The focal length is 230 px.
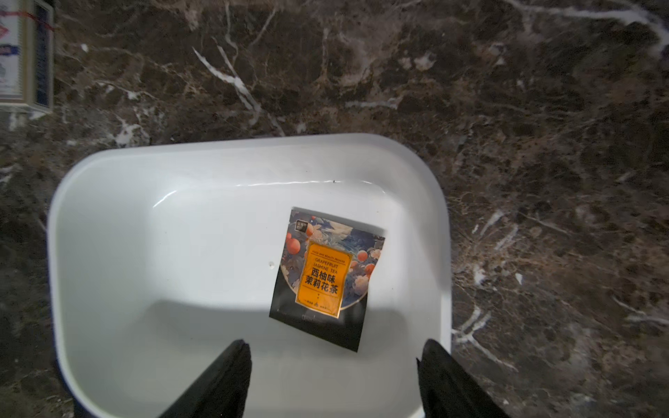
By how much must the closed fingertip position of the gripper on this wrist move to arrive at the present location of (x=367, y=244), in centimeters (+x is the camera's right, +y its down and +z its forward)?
(2.8, -2.8, 8.9)

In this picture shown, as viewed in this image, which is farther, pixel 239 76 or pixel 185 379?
pixel 239 76

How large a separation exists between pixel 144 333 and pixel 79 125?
183 millimetres

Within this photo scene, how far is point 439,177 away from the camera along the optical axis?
187 millimetres

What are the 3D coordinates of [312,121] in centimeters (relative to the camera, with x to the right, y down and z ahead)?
(-1.5, -7.1, 19.4)

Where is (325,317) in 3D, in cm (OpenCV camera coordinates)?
(-0.4, 7.7, 18.7)

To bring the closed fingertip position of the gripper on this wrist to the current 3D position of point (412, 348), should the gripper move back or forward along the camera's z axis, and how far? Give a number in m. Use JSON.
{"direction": "forward", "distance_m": 0.074}

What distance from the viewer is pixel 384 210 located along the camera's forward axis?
18.8cm

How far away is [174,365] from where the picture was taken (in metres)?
0.184

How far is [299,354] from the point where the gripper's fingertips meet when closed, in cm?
11.2

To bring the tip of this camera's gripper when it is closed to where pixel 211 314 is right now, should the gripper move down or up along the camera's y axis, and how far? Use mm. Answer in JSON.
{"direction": "down", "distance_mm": 31}

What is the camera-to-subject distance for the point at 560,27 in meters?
0.175

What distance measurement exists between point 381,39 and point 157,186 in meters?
0.206

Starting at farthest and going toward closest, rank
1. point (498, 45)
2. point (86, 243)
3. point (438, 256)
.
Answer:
point (498, 45), point (86, 243), point (438, 256)

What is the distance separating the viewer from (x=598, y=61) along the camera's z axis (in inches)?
6.84

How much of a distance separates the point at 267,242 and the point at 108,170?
0.111 m

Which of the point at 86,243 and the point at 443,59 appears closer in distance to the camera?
the point at 86,243

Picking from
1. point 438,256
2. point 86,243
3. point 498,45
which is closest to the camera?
point 438,256

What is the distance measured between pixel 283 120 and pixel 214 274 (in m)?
0.136

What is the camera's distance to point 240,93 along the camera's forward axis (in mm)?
198

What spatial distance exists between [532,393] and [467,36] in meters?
0.270

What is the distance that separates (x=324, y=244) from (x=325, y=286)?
31 mm

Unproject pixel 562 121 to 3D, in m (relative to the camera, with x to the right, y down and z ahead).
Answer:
(0.176, -0.065, 0.178)

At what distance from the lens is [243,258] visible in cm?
20.0

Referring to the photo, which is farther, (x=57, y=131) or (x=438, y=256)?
(x=57, y=131)

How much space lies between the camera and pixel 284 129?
0.196 metres

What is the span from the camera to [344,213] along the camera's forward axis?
19.0 centimetres
